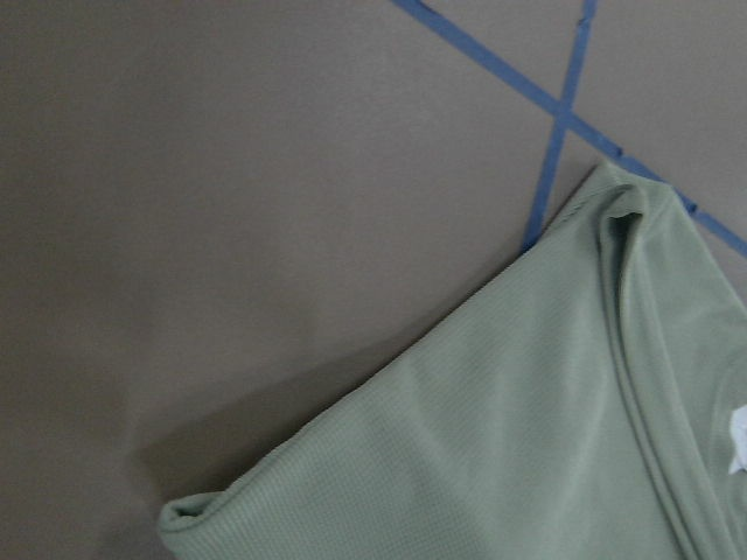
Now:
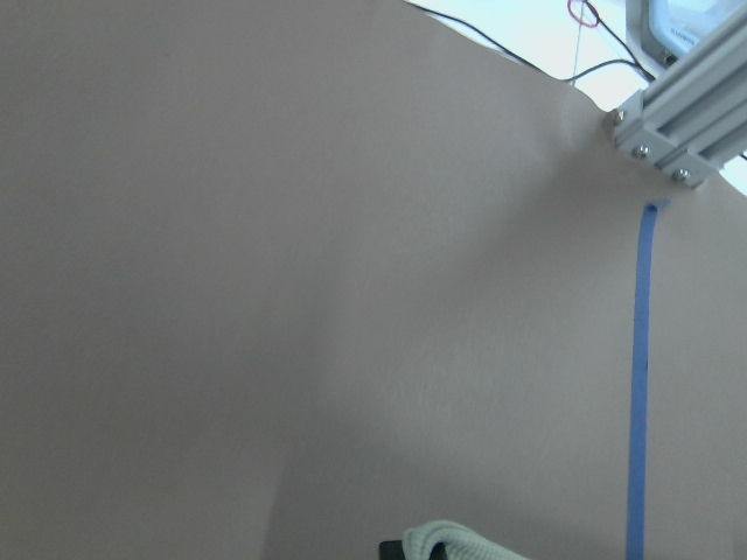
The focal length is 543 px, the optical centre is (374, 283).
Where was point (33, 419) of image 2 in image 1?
out of view
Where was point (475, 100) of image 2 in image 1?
out of view
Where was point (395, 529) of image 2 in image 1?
out of view
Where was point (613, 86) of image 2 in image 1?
out of view
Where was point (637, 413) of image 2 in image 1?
out of view
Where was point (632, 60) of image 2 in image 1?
out of view
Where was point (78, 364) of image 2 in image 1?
out of view
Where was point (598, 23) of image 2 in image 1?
out of view
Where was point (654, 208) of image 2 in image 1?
out of view
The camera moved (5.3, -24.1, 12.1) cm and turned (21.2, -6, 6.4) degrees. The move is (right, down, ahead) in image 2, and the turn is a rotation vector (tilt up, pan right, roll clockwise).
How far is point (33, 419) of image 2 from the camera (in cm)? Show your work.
In image 1: out of view, so can't triangulate
Estimated depth ≈ 17.9 cm
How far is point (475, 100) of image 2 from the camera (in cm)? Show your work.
In image 1: out of view, so can't triangulate
Estimated depth ≈ 31.5 cm
